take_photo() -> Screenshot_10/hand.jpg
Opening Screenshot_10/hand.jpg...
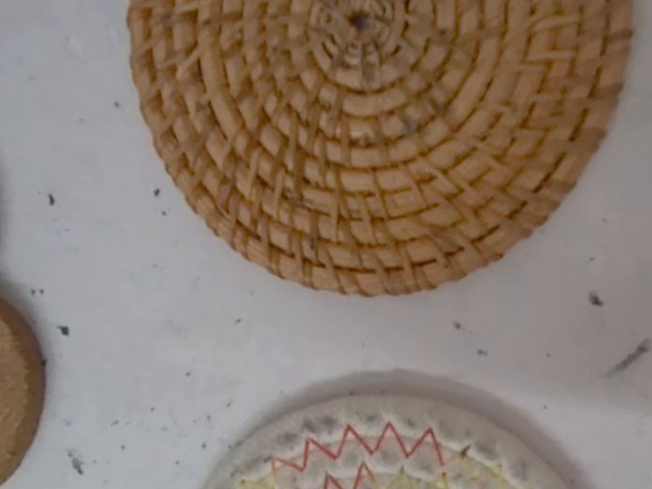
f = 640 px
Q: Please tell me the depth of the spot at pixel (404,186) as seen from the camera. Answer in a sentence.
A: From the viewpoint of this photo, the spot at pixel (404,186) is 14.1 cm away.
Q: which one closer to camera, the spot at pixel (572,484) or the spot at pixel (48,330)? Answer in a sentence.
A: Weighing the spot at pixel (572,484) against the spot at pixel (48,330) for camera distance, the nearer is the spot at pixel (572,484).
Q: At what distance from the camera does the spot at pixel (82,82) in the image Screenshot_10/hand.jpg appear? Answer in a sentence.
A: Looking through the camera, the spot at pixel (82,82) in the image Screenshot_10/hand.jpg is about 16.1 cm away.
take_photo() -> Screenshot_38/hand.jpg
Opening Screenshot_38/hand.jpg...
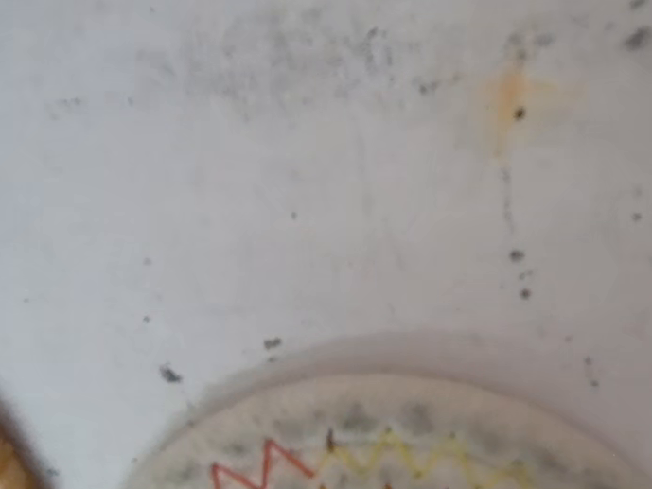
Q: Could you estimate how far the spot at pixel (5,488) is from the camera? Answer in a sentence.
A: The distance between the lens and the spot at pixel (5,488) is 10.2 cm.
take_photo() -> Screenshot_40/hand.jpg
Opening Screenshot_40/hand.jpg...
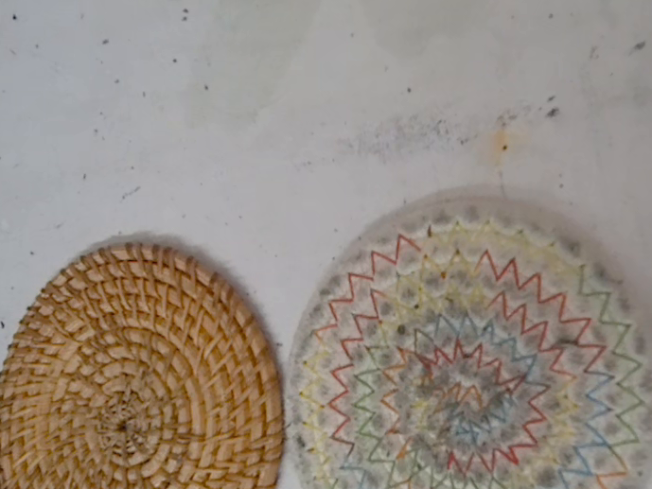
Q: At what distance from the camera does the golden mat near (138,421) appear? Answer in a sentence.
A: The depth at the golden mat near (138,421) is 20.6 cm.
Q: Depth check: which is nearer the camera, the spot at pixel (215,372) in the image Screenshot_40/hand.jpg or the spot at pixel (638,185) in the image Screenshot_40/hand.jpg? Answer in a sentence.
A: Of the spot at pixel (215,372) in the image Screenshot_40/hand.jpg and the spot at pixel (638,185) in the image Screenshot_40/hand.jpg, the one in front from the camera's view is the spot at pixel (638,185) in the image Screenshot_40/hand.jpg.
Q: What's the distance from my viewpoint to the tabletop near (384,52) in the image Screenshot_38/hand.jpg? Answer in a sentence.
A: The picture puts the tabletop near (384,52) in the image Screenshot_38/hand.jpg at a depth of 8.6 cm.
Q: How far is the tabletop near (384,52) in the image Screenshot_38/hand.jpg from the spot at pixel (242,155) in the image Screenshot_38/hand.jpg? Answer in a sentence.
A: The tabletop near (384,52) in the image Screenshot_38/hand.jpg and the spot at pixel (242,155) in the image Screenshot_38/hand.jpg are 2.3 cm apart.
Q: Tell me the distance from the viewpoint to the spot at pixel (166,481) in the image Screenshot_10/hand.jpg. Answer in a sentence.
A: The depth of the spot at pixel (166,481) in the image Screenshot_10/hand.jpg is 15.2 cm.
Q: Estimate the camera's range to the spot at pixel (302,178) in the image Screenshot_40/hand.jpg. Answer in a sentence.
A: The estimated depth of the spot at pixel (302,178) in the image Screenshot_40/hand.jpg from the camera is 20.6 cm.
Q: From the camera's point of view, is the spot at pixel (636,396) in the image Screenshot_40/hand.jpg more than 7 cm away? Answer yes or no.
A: Yes.
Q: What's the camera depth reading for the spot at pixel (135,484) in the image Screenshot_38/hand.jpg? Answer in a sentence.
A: The distance between the lens and the spot at pixel (135,484) in the image Screenshot_38/hand.jpg is 9.6 cm.
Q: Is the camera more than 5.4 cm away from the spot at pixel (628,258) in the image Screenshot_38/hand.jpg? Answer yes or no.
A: Yes.
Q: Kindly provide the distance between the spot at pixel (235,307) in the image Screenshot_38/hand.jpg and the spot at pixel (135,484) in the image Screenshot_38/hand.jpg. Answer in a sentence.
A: A straight line from the spot at pixel (235,307) in the image Screenshot_38/hand.jpg to the spot at pixel (135,484) in the image Screenshot_38/hand.jpg would be 3.1 cm long.
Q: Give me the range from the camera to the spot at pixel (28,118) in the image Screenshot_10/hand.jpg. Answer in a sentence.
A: The camera sees the spot at pixel (28,118) in the image Screenshot_10/hand.jpg at a depth of 16.4 cm.
